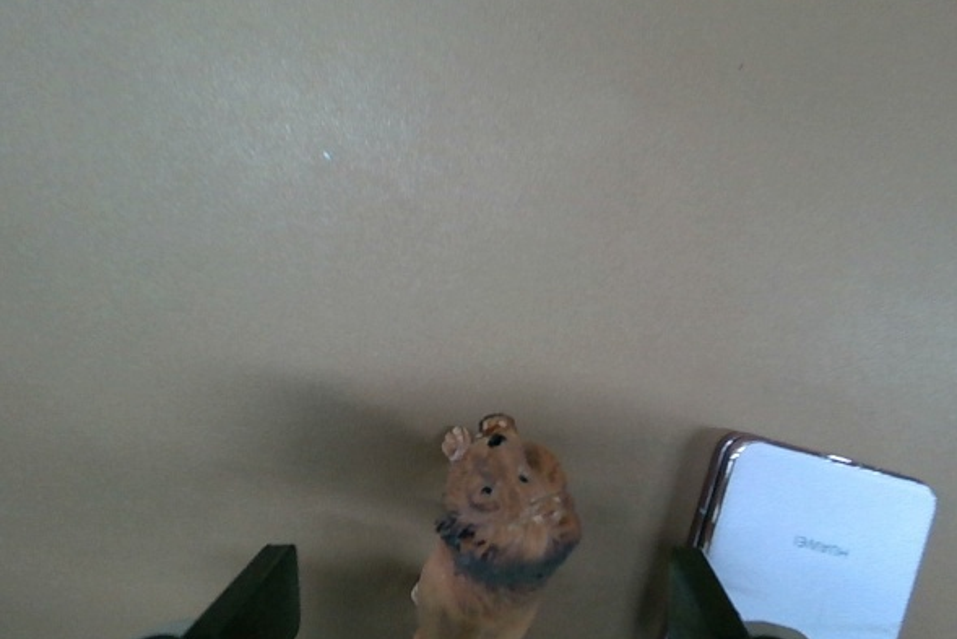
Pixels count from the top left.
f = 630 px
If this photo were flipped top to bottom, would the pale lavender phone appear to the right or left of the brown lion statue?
Right
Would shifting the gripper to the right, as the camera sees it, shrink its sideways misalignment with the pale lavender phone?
Yes
